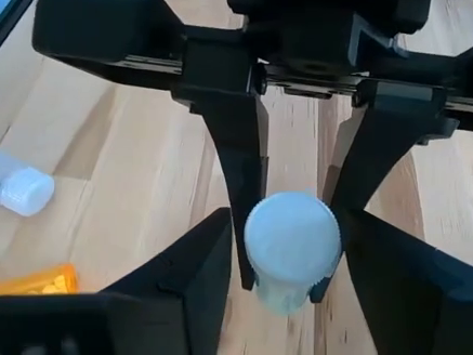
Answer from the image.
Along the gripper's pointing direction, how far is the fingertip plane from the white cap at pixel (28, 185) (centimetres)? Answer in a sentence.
The forward offset of the white cap at pixel (28, 185) from the gripper's fingertips along the approach axis is 12.7cm.
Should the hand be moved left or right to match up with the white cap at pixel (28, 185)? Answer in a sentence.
The lateral correction needed for the white cap at pixel (28, 185) is to the left.
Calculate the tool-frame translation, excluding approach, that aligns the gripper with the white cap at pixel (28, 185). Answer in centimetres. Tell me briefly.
It's 17.4cm left and 4.6cm down in the gripper's frame.
